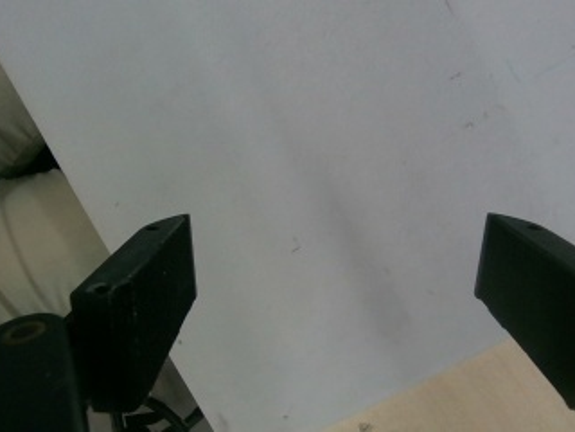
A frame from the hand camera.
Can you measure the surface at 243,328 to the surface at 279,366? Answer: around 3.1 centimeters
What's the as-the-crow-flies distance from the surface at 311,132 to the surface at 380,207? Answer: around 5.7 centimeters
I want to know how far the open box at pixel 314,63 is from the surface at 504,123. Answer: open box not visible
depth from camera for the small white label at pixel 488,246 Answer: not found
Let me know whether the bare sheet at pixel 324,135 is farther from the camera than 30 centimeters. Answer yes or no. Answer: no
